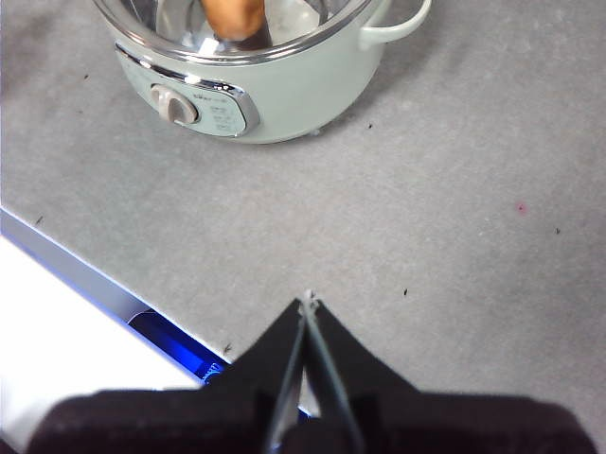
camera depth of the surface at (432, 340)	36.7cm
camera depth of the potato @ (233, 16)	36.1cm
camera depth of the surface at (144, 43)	30.8cm
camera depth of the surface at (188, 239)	40.1cm
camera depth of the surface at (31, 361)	37.3cm
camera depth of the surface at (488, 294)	37.5cm
